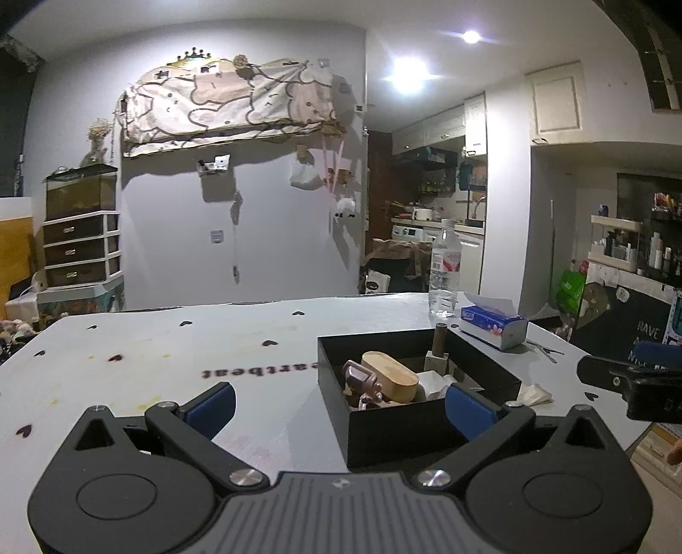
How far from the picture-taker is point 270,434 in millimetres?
329

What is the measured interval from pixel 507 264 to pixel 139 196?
2128 millimetres

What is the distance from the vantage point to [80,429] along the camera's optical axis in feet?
0.216

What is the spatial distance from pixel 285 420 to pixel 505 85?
2333 mm

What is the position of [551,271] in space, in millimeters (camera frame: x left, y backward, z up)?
(-1364, -1733, 259)

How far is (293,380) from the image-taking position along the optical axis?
445 millimetres

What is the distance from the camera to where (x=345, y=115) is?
1.268 meters

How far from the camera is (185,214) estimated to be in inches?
48.65

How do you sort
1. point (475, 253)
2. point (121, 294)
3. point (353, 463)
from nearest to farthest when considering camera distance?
1. point (353, 463)
2. point (121, 294)
3. point (475, 253)

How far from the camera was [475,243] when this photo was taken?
2.213 meters

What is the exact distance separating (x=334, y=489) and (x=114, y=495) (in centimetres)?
4.7

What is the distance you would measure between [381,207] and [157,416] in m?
3.738

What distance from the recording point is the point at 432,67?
5.076 feet

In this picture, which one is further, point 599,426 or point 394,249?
point 394,249

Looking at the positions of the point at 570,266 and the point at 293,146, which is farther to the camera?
the point at 570,266

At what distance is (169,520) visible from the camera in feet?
0.140

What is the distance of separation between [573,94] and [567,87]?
6.2cm

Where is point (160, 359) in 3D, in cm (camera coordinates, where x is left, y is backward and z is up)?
(30.8, -48.0, -8.1)

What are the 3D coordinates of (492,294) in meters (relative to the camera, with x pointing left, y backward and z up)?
(-1.058, -2.051, 0.121)

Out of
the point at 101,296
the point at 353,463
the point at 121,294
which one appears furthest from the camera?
the point at 121,294

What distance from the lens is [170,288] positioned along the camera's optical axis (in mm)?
1301

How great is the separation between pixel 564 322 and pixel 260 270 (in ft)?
6.047

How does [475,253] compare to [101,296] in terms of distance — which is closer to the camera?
[101,296]
